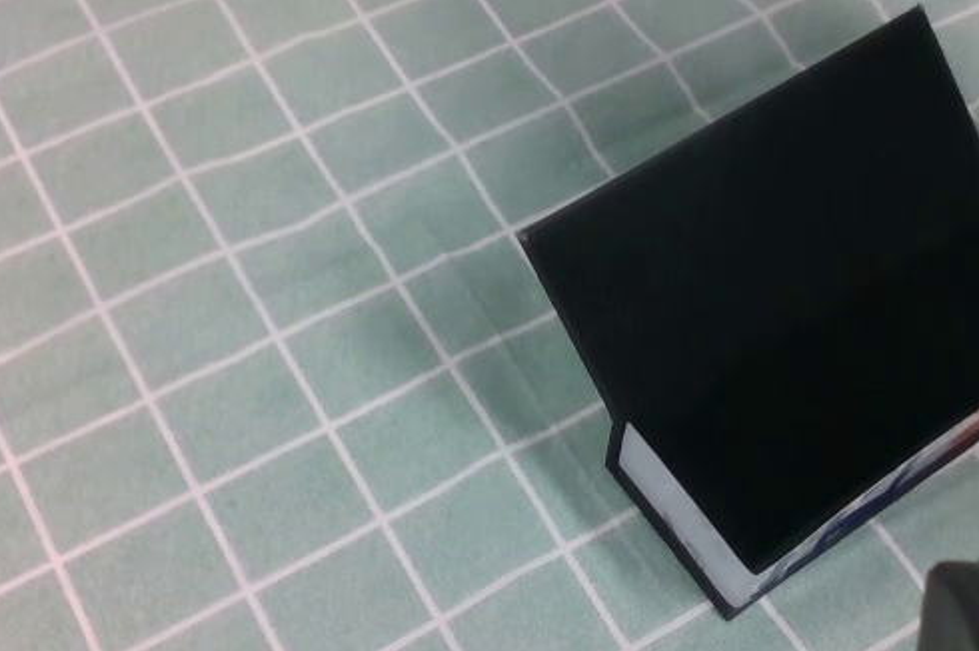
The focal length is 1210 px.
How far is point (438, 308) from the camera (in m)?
0.435
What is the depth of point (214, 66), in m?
0.478
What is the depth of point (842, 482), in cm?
37.7
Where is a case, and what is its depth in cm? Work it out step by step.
Location: (826, 324)
Opposite edges: (693, 134), (924, 476)
Span in pixels = √((924 − 693)² + (476 − 134)²) = 413 px
Physical span ≈ 13.5 cm
Depth = focal length × physical span ÷ span in pixels = 1210 × 13.5 ÷ 413 = 39.6 cm
